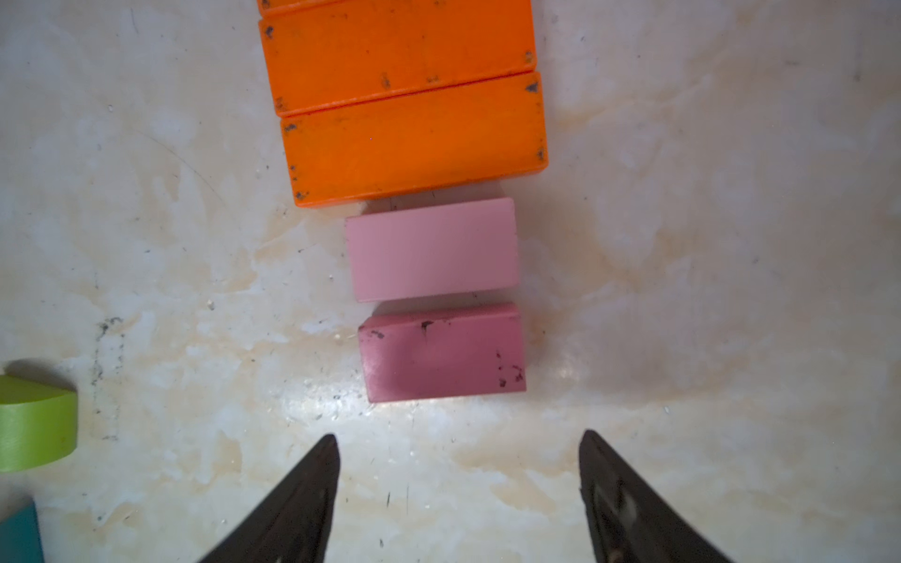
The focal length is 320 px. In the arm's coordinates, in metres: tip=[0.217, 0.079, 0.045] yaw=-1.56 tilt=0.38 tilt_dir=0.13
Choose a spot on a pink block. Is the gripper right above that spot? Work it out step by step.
Pink block: at (433, 354)
Where the gripper would land: (457, 396)
Offset right in the image ~ -0.009 m
Offset up in the image ~ 0.022 m
Image right, in the arm's axes = (cos(yaw), sin(yaw)) = (cos(-1.56), sin(-1.56)) = (0.011, -1.000)
Image up, in the arm's axes = (-sin(yaw), cos(yaw)) = (1.000, 0.011)
Move = offset right * image right + offset up * image up = -0.009 * (0.011, -1.000) + 0.022 * (1.000, 0.011) = (0.022, 0.009) m
Target = tip + move = (0.217, 0.079) + (0.022, 0.009) = (0.239, 0.088) m
Length of the move = sqrt(0.022**2 + 0.009**2) = 0.024 m
Lined up (within 0.02 m)? 0.024 >= 0.02, so no
